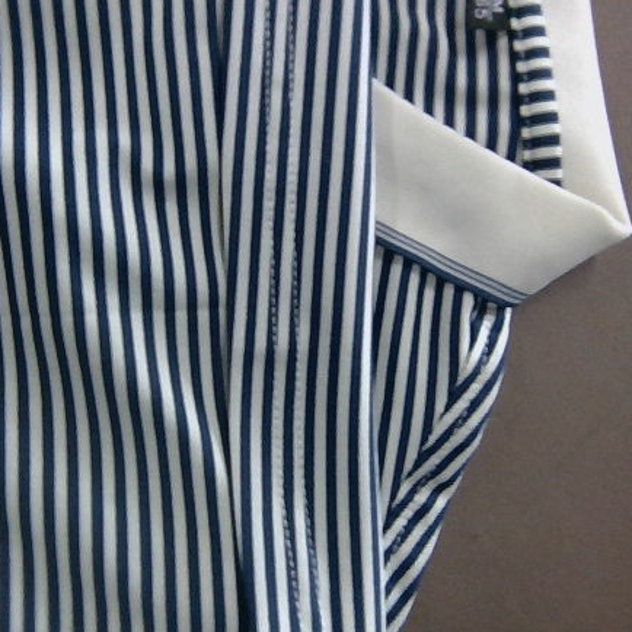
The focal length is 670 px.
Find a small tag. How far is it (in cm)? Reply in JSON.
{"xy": [487, 12], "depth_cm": 20.0}
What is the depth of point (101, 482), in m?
0.184
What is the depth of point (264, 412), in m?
0.185
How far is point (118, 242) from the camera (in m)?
0.184
